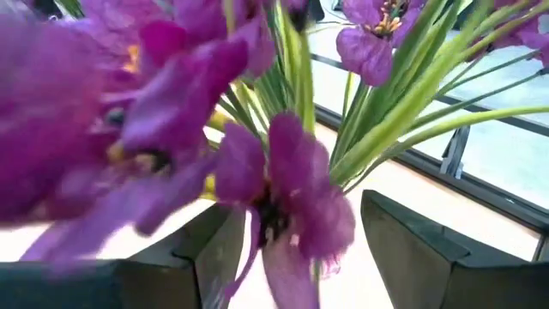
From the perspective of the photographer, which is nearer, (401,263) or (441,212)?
(401,263)

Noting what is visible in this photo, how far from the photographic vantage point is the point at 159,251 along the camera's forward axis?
6.2cm

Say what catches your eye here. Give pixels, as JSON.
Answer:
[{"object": "bloom", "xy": [295, 214]}]

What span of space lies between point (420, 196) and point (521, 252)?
0.110m

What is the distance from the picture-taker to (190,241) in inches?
2.58

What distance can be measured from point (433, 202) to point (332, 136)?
16.5cm

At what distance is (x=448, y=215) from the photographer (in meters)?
0.327

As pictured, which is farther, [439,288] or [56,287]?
[439,288]

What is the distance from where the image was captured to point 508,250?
29.6 cm

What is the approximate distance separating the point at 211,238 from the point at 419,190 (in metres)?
0.348

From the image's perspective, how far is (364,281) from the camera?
0.949ft

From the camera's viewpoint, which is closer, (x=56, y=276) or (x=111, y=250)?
(x=56, y=276)

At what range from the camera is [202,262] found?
62 millimetres

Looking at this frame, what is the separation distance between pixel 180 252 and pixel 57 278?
0.027m

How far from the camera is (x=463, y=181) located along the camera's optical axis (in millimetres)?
333

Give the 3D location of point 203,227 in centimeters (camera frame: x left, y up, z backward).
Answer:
(2.0, -1.9, -7.3)

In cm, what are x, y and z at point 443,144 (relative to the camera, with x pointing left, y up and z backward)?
(-23.0, 1.6, -38.2)

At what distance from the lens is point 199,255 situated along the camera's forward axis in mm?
61
